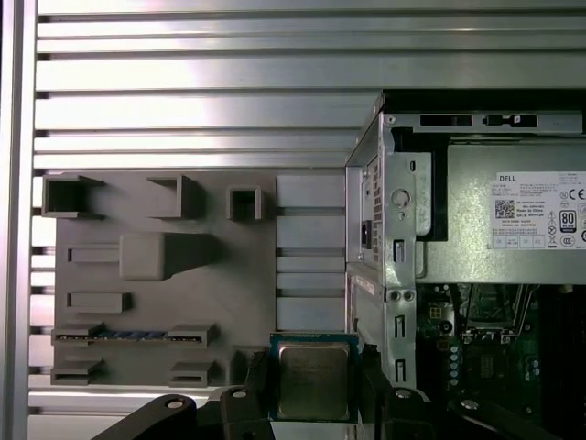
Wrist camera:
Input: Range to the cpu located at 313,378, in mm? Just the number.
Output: 150
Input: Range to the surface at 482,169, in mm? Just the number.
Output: 197
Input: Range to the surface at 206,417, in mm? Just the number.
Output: 105
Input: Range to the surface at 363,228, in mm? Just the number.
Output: 324
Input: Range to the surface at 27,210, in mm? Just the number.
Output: 367
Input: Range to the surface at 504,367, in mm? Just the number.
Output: 330
